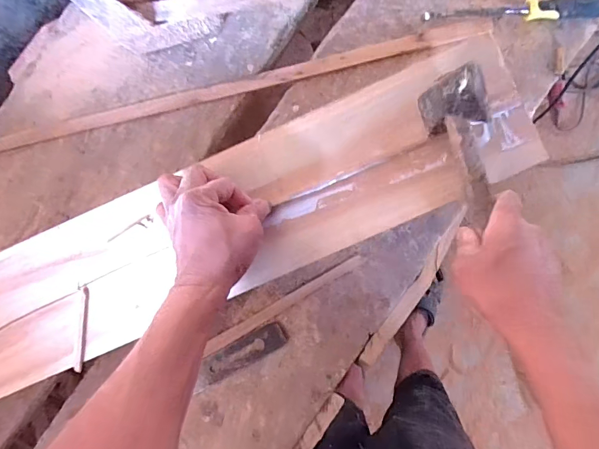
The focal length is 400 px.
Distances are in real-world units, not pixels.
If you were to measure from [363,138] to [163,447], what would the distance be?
32.6 cm

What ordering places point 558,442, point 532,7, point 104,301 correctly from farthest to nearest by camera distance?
point 532,7, point 104,301, point 558,442

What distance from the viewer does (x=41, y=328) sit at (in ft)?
1.587

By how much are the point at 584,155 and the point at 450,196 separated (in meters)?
1.067

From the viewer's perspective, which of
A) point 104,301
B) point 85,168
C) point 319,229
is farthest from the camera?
point 85,168

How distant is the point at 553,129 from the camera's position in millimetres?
1176

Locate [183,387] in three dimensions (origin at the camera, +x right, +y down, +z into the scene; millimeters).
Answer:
(-90, 128, 322)

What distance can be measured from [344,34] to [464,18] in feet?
0.558

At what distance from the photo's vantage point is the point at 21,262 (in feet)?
1.585

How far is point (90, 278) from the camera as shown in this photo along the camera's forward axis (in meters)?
0.466

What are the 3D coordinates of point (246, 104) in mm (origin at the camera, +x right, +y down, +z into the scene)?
(-78, -181, 607)

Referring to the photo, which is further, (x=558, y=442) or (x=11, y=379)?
(x=11, y=379)

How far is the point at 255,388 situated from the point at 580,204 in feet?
3.790

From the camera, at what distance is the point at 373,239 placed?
1.857 feet

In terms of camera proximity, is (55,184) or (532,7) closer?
(532,7)

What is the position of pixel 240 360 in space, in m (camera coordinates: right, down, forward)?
(-0.084, 0.197, 0.584)

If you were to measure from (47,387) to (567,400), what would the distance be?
2.405 feet

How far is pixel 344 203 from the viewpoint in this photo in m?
0.422

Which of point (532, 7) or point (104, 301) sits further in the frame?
point (532, 7)

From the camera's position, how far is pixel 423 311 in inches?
45.65

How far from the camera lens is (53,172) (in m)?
0.641

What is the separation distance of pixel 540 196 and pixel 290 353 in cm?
102.6

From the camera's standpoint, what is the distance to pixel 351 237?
0.425 meters
